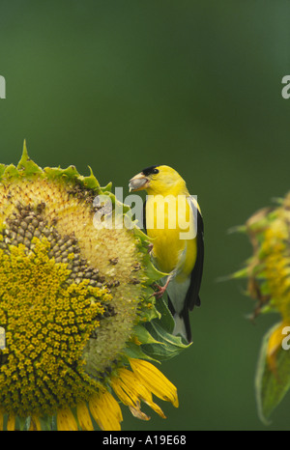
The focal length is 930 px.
From this photo, how wide is the yellow bird at 173,239 (cm)? Leave out the unit.

3.7

narrower than 3 cm, the yellow petal at 134,393? True or false?

true

Estimate the physical length of the yellow bird at 173,239 from the picture. Measure in cm. Leave out the unit.

13.1

Which has the lower depth value, the yellow bird at 173,239 or the green sepal at 163,343?

green sepal

What is the direct line distance between the yellow petal at 134,393 and the green sepal at 163,343 (cm)? Leave out the unit.

3.3

